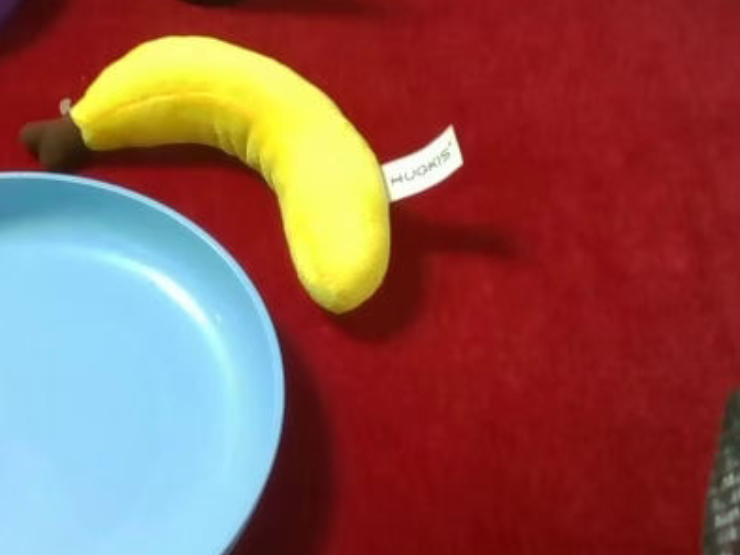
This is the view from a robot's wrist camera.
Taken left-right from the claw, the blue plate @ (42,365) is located 7 cm to the left.
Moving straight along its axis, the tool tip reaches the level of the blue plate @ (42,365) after 29 cm.
